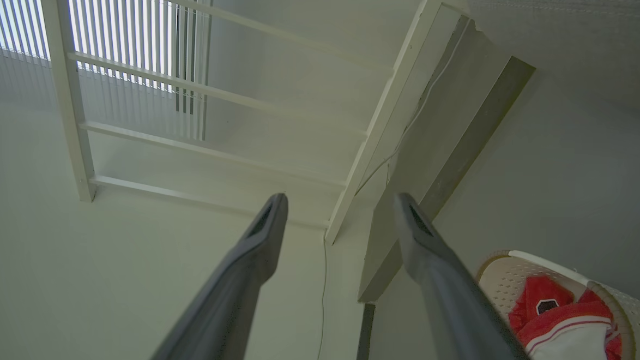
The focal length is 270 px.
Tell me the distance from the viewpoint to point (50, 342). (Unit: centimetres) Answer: 84.6
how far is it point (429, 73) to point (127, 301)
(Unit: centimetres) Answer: 131.9
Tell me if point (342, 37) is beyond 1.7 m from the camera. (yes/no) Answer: No.
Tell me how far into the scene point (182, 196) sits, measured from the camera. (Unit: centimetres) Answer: 98.9
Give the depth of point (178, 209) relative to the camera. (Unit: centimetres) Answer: 100.6
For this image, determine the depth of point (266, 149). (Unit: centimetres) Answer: 106.7
